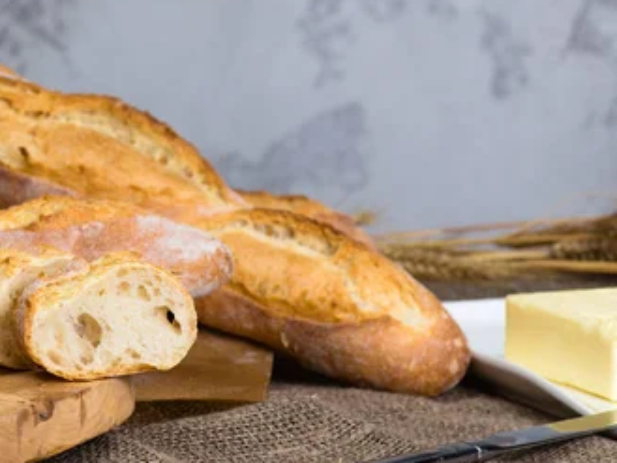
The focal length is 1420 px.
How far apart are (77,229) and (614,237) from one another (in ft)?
4.39

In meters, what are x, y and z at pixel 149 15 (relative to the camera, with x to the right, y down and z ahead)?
(-0.51, -0.69, 4.55)

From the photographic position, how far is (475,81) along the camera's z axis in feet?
15.9

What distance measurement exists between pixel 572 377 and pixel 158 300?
754mm

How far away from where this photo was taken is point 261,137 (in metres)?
4.71

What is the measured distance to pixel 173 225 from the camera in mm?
2330

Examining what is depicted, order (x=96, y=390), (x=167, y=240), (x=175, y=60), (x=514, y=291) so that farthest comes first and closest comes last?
(x=175, y=60)
(x=514, y=291)
(x=167, y=240)
(x=96, y=390)

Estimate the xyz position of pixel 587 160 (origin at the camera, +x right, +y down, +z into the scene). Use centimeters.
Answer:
(97, -25, 494)

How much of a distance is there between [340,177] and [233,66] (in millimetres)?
527

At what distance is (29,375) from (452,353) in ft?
2.64

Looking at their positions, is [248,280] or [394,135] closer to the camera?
[248,280]

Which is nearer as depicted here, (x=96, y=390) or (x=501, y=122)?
(x=96, y=390)

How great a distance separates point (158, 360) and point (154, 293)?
9 cm

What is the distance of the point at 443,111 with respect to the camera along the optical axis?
4.84 m

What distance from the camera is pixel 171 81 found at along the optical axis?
460 cm

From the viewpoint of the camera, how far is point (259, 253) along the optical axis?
252cm

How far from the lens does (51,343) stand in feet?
6.02

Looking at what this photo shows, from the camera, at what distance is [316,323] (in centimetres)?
241

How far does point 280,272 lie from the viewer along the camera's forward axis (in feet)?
8.14

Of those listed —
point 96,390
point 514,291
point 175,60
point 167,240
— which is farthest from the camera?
point 175,60

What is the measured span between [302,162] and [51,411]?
10.1ft

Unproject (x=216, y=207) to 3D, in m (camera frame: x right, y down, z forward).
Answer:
(-0.17, -0.05, 2.66)

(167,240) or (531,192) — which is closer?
(167,240)
